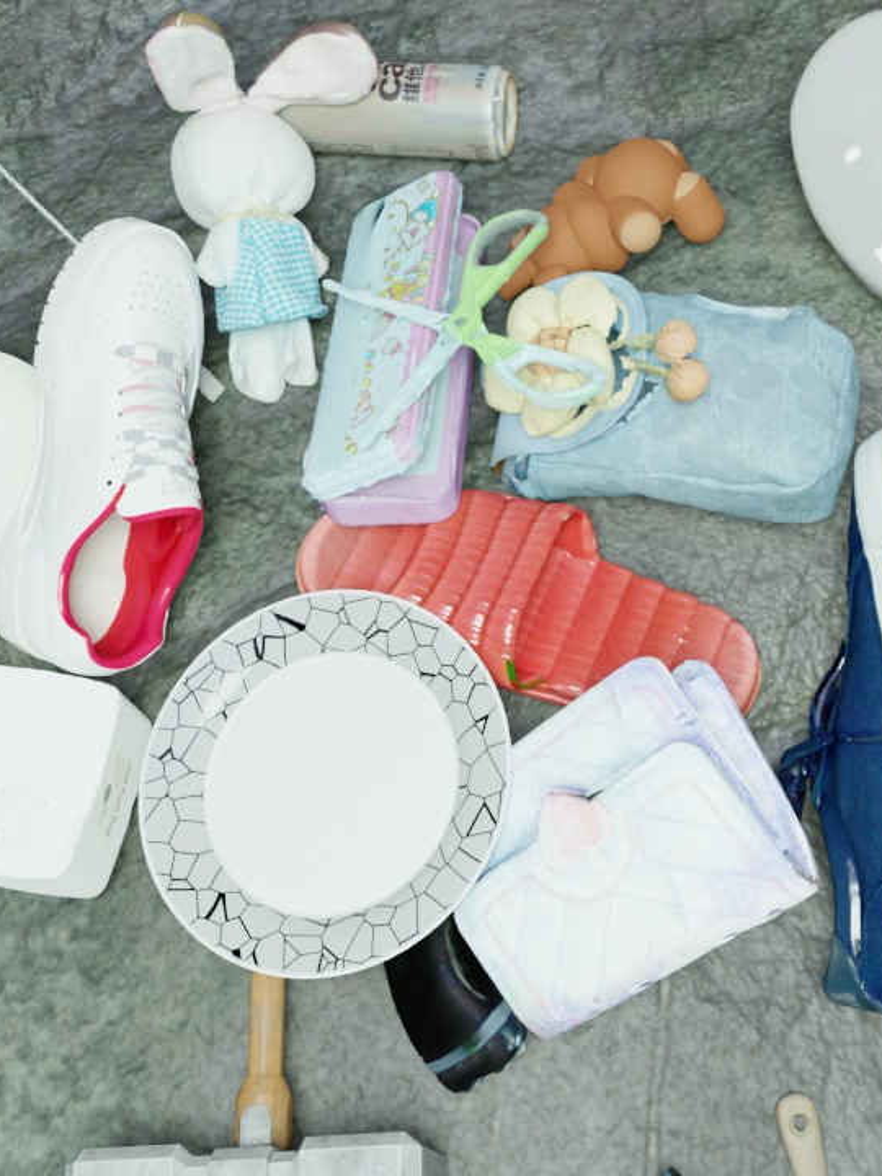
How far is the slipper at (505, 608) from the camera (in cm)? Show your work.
Opposite edges: (359, 526), (750, 713)
Actual size across the line of sight ≈ 22.1 cm
Apparent size = √((750 - 359)² + (713 - 526)²) = 433 px
Focal length ≈ 1500 px
Distance = focal length · actual size / apparent size = 1500 · 22.1 / 433 = 76.6 cm
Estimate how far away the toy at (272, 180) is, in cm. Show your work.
Opposite edges: (292, 39), (274, 403)
Actual size across the line of sight ≈ 20.6 cm
Apparent size = √((292 - 274)² + (403 - 39)²) = 364 px
Distance = focal length · actual size / apparent size = 1500 · 20.6 / 364 = 84.9 cm
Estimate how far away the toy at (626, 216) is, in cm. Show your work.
Opposite edges: (502, 288), (724, 213)
Actual size across the line of sight ≈ 13.2 cm
Apparent size = √((724 - 502)² + (288 - 213)²) = 234 px
Distance = focal length · actual size / apparent size = 1500 · 13.2 / 234 = 84.6 cm
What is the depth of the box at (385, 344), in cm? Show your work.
Opposite edges: (414, 180), (378, 525)
Actual size across the line of sight ≈ 18.6 cm
Apparent size = √((414 - 378)² + (525 - 180)²) = 347 px
Distance = focal length · actual size / apparent size = 1500 · 18.6 / 347 = 80.4 cm
